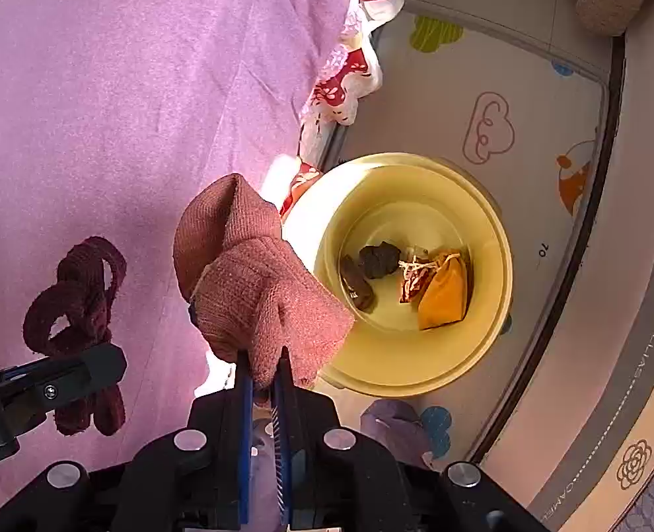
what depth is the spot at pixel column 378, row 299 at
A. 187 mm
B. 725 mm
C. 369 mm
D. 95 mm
B
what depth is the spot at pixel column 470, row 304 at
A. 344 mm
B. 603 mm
B
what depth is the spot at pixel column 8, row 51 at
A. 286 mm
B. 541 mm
A
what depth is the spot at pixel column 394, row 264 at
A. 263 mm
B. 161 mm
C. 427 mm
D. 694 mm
D
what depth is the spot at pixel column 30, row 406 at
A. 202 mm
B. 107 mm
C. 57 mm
B
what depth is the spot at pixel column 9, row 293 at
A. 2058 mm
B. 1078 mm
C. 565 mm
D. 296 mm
D
